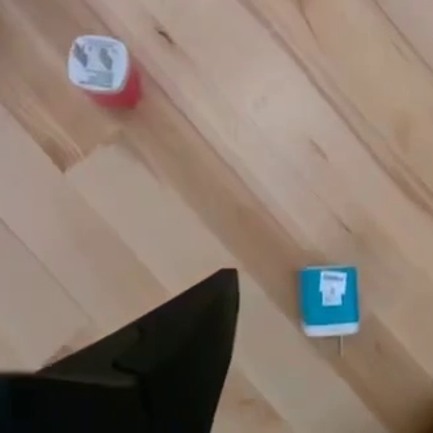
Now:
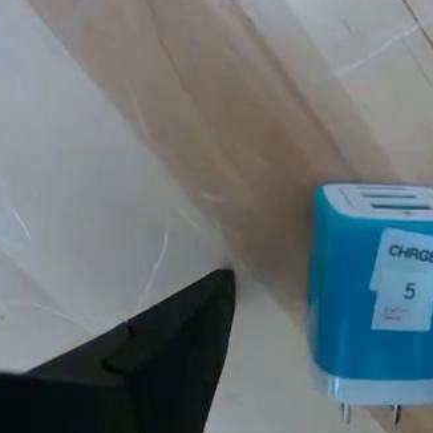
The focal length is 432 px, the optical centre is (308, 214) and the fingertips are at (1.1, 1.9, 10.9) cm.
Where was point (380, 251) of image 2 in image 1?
[320, 278]
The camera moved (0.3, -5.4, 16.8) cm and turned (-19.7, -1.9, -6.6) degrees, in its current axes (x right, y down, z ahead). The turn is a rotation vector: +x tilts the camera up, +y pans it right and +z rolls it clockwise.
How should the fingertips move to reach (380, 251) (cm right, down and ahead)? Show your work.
Same point in image 1: (320, 278)
Lens distortion: small
With the camera's turn undone = (320, 278) rotated by (19.7, 1.9, 6.6) degrees = (336, 130)
Disparity in y = 130 - 251 = -121 px
Pixels from centre = 130 - 214 = -84 px
Depth = (focal length * move down - pixels from centre * move ahead) / disparity = (432 * (-5.4) - (-84) * 16.8) / (-121) = (-2332.8 - (-1411.2)) / (-121) = -921.6 / (-121) = 7.6 cm
Right of the camera = (x - centre x) * depth / focal length = (380 - 308) * 7.6 / 432 = 1.3 cm
Down from the camera = (y - centre y) * depth / focal length = (251 - 214) * 7.6 / 432 = 0.7 cm
From the fingertips = (right, down, depth) - fingertips = (1.3, 0.7, 7.6) - (1.1, 1.9, 10.9) = (0.2, -1.2, -3.3) cm
Between the fingers? no
